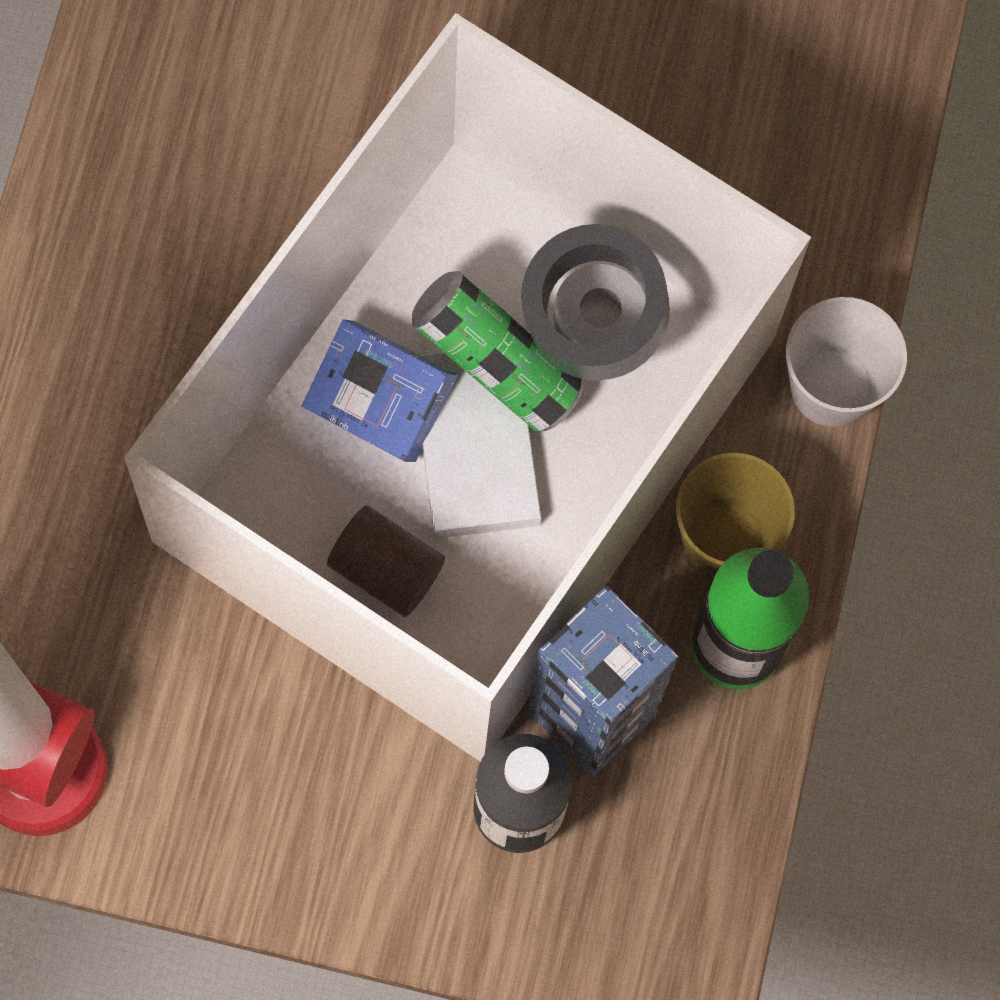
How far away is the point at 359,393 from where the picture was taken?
2.173 m

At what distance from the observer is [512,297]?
2242 millimetres

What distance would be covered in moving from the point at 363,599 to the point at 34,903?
910 mm

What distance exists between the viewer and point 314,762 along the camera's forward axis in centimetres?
214.1

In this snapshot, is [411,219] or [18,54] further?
[18,54]

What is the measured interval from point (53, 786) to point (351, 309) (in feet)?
1.524

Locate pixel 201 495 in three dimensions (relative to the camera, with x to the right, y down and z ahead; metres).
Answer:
(-0.225, -0.003, 2.191)

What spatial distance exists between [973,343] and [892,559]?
0.260 metres

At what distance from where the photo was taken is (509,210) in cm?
226.2

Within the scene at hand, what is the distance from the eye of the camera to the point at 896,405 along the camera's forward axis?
3.108m

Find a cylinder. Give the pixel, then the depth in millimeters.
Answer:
(385, 560), 2126 millimeters

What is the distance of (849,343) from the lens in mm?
2222

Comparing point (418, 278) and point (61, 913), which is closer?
point (418, 278)

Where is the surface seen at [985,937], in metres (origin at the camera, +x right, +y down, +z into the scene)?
(0.493, 0.444, 2.954)

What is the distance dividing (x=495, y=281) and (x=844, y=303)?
272 mm

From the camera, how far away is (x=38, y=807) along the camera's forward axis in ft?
6.859

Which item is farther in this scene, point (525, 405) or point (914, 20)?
point (914, 20)

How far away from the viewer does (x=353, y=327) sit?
217.4 cm

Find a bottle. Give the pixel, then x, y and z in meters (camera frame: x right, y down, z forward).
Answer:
(521, 792), at (0.015, 0.201, 1.995)
